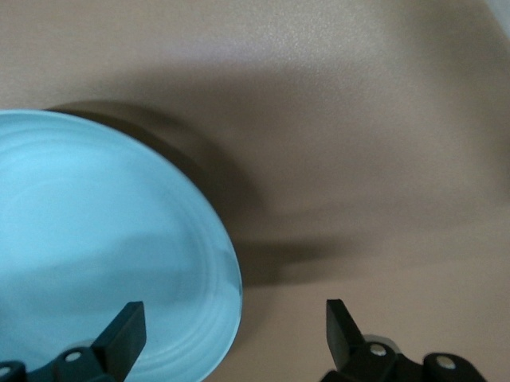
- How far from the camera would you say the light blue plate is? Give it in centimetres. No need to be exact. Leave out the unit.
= 18
